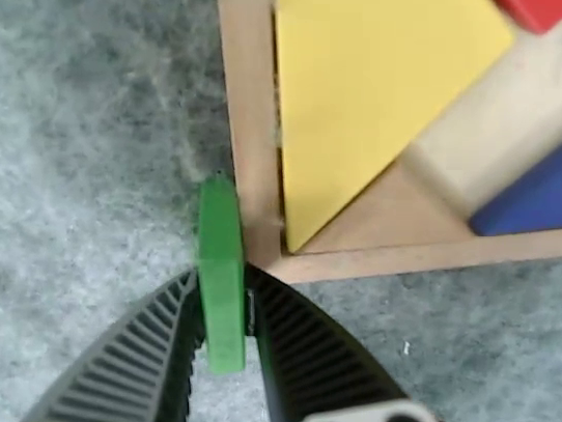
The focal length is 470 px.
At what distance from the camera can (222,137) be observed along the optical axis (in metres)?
0.109

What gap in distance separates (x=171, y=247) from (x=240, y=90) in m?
0.049

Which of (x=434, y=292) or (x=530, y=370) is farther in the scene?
(x=530, y=370)

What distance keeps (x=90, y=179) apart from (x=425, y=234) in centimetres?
8.7

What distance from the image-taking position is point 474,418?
191 mm

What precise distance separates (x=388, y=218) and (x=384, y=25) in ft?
0.161

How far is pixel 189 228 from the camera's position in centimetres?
12.2

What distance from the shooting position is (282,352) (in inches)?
3.68

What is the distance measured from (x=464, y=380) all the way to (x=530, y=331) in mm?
29

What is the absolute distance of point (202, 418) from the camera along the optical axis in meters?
0.168

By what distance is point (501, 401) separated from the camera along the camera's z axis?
0.612ft

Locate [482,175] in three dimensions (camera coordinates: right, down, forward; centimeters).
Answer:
(5.2, -0.9, 12.3)

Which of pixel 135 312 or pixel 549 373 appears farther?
pixel 549 373

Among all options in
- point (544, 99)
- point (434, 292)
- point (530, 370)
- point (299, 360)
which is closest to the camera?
point (299, 360)

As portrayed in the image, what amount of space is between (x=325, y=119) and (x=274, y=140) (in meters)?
0.012

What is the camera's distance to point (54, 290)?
12.7cm

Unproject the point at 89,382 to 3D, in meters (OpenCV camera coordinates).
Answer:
(-0.035, 0.031, 0.083)

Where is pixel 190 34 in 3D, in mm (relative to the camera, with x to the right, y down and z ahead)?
(-19, -36, 96)

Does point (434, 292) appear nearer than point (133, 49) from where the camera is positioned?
No

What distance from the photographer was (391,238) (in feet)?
0.413

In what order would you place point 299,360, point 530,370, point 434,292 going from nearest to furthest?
1. point 299,360
2. point 434,292
3. point 530,370

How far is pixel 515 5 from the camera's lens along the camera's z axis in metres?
0.093

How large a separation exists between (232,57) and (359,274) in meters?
0.069
